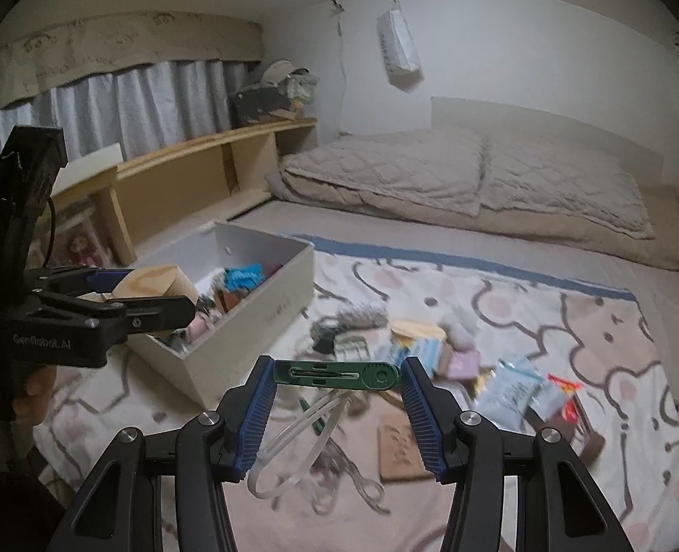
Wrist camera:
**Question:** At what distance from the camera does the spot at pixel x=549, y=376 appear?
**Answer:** That's 30.9 centimetres.

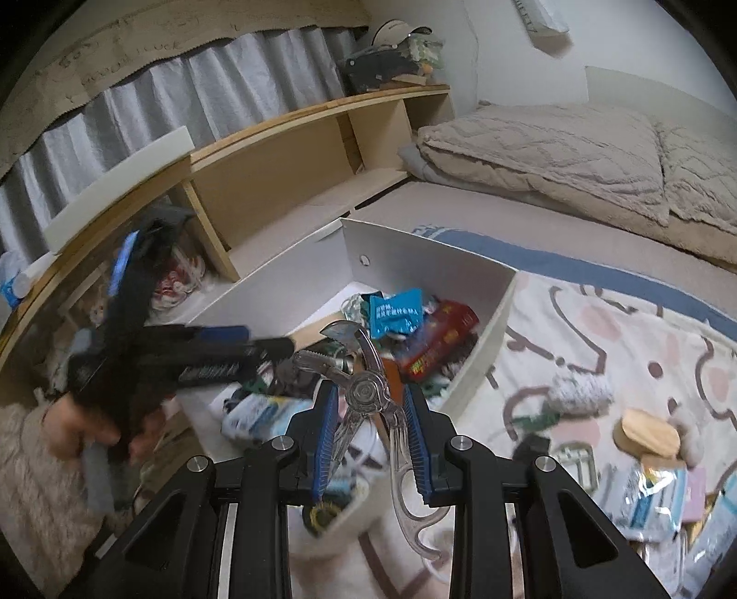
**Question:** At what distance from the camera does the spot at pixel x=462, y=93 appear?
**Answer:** That's 81.8 centimetres.

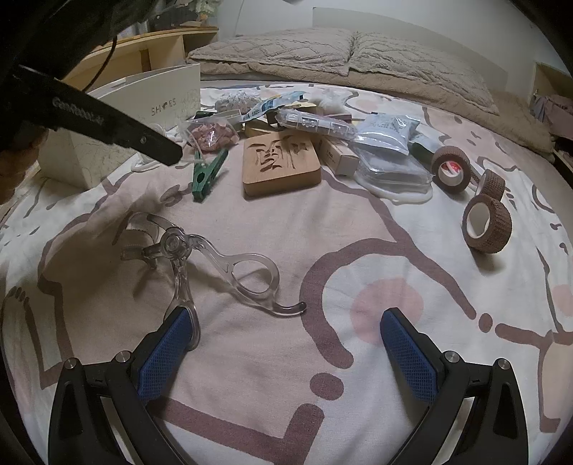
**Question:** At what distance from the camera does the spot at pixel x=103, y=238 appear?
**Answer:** That's 13.4 centimetres.

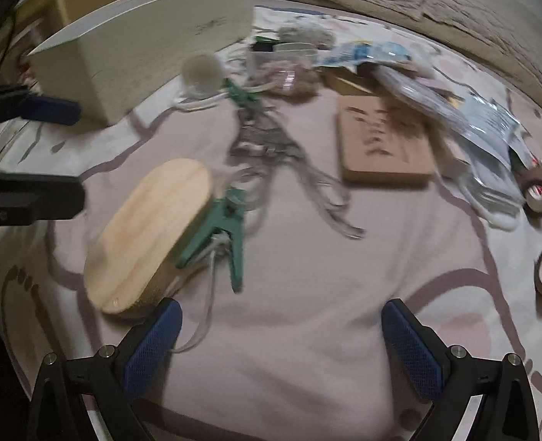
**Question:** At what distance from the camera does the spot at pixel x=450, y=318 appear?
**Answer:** That's 9.0 centimetres.

